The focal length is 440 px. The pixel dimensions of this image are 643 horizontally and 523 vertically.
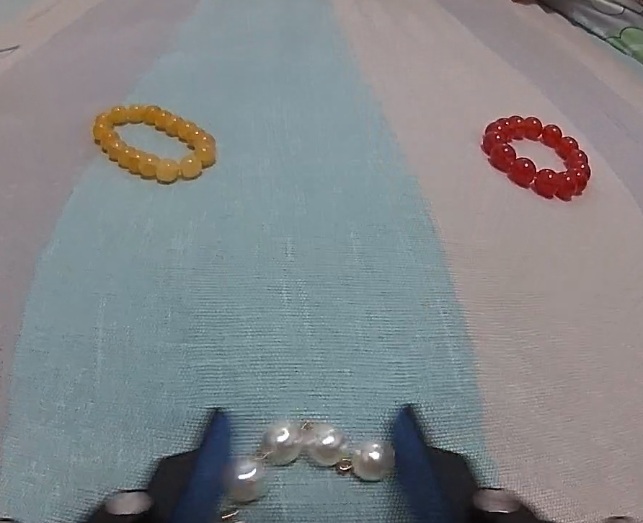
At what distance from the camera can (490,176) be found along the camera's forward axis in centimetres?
20.6

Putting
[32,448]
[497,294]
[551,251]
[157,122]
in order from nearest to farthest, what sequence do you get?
[32,448]
[497,294]
[551,251]
[157,122]

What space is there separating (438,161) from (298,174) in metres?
0.071

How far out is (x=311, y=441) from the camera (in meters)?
0.110

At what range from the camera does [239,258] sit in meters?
0.154

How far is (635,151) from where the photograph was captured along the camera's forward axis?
27.1cm

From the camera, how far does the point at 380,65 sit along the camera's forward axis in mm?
295

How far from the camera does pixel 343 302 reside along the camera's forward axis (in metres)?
0.144

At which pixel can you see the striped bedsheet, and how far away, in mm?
(241,289), 144 mm

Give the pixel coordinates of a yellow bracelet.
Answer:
[154,143]

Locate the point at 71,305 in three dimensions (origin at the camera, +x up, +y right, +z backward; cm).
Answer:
(-1.3, -8.5, -13.3)

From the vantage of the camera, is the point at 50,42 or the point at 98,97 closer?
the point at 98,97

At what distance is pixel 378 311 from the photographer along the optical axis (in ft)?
0.470

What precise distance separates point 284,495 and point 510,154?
0.620ft

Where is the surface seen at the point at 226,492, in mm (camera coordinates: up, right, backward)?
(-57, -24, -98)

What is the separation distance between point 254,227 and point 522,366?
0.107 meters

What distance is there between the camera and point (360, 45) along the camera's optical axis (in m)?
0.325

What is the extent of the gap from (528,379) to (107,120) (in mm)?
226

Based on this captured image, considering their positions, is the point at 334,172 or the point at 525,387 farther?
the point at 334,172

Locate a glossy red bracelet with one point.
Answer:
(536,156)
